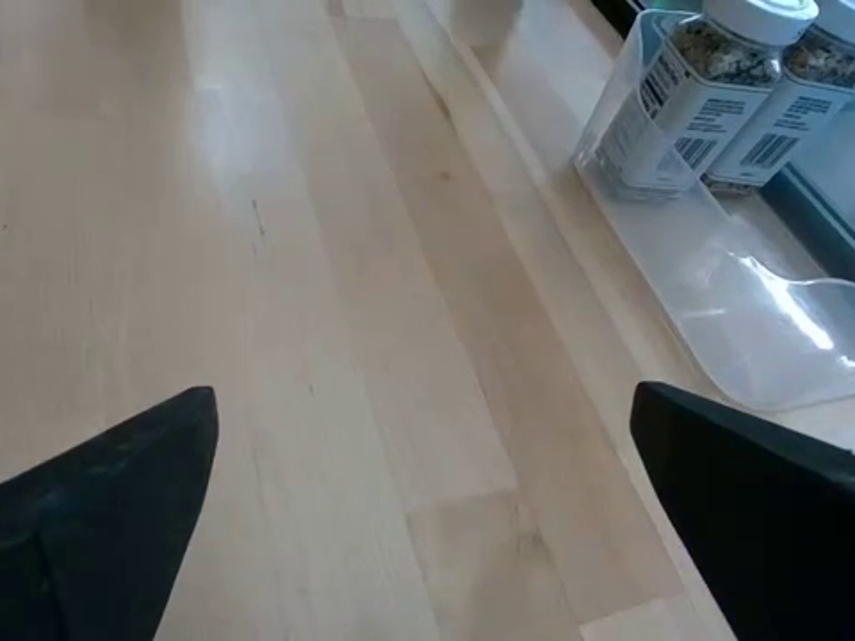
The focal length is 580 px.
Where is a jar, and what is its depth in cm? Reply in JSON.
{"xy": [711, 77], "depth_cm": 26.2}
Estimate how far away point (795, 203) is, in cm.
33.7
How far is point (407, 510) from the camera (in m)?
0.20
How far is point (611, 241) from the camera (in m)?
0.31
